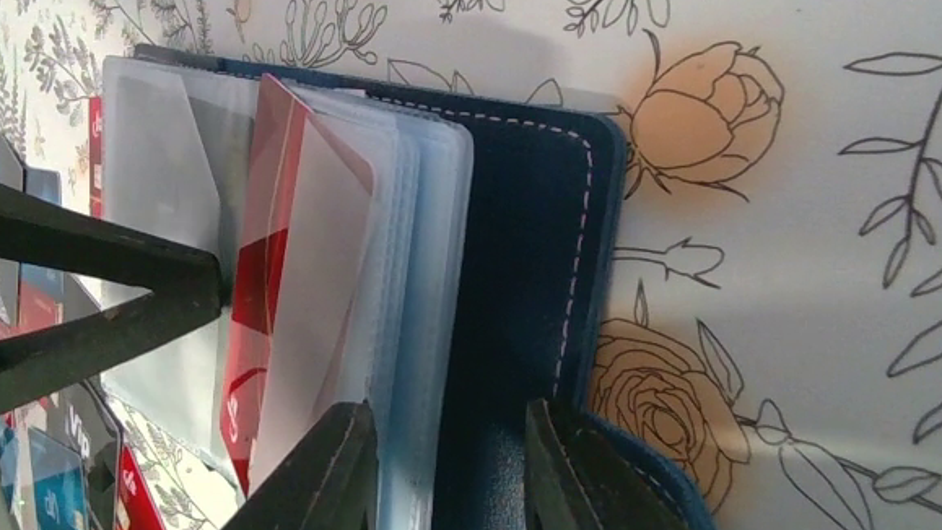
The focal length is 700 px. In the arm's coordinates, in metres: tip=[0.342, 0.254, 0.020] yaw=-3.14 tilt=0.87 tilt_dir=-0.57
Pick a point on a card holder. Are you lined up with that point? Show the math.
Card holder: pixel (547, 150)
Spot straight below the gripper: (509, 420)
Offset right in the image ≈ 0.007 m
Offset up in the image ≈ 0.039 m
Image right, in the arm's axes = (cos(yaw), sin(yaw)) = (cos(-3.14), sin(-3.14)) = (-1.000, -0.002)
Image up, in the arm's axes = (-sin(yaw), cos(yaw)) = (0.002, -1.000)
Move = offset right * image right + offset up * image up = 0.007 * (-1.000, -0.002) + 0.039 * (0.002, -1.000) = (-0.007, -0.039) m
Goal = tip + move = (0.342, 0.254) + (-0.007, -0.039) = (0.335, 0.215) m
Length of the move = sqrt((-0.007)^2 + (-0.039)^2) = 0.040 m
Lined up (within 0.02 m)? 0.040 >= 0.02, so no
